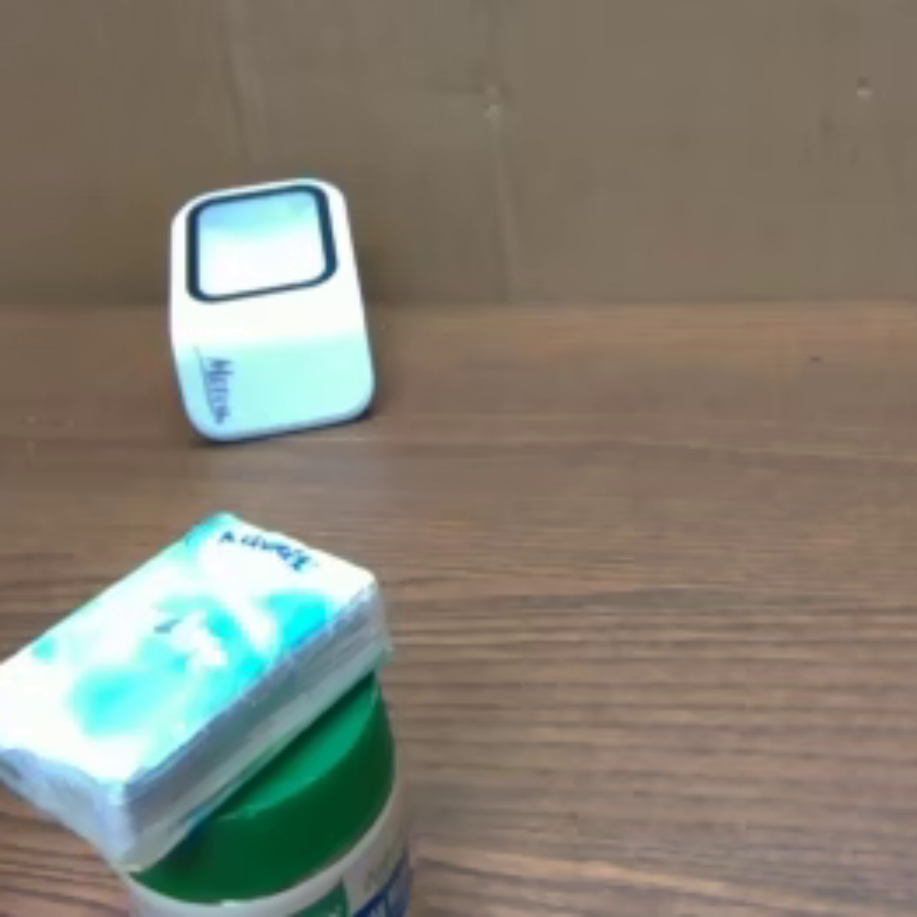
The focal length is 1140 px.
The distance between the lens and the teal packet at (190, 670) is 9 inches.
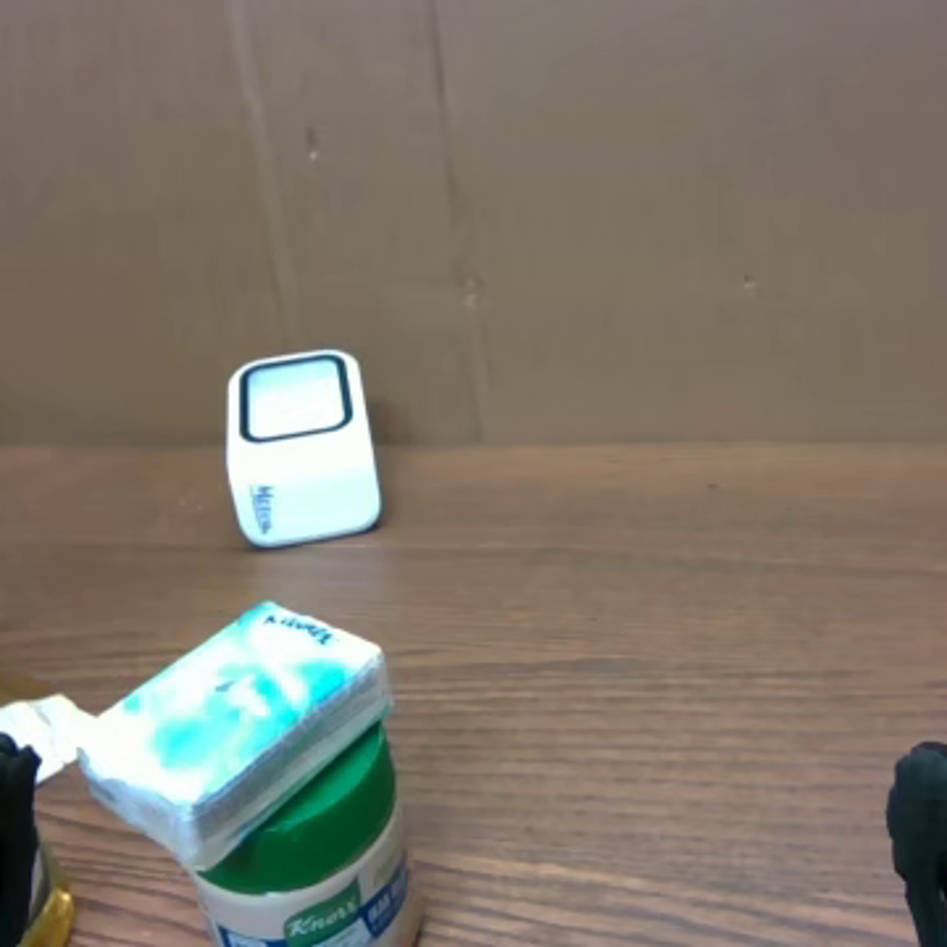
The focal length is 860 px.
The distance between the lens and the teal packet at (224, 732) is 9 inches.
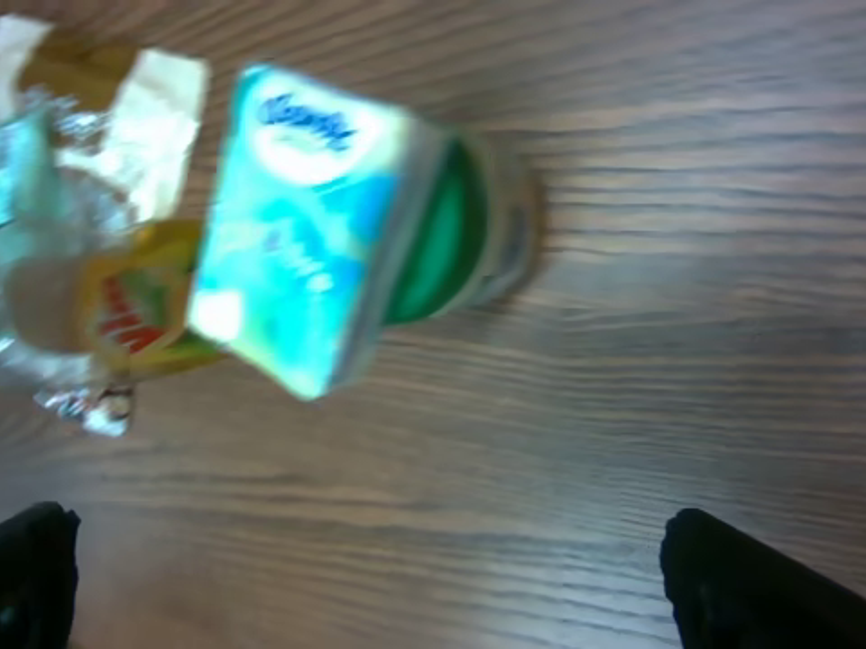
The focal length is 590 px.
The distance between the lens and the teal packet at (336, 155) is 5 inches.
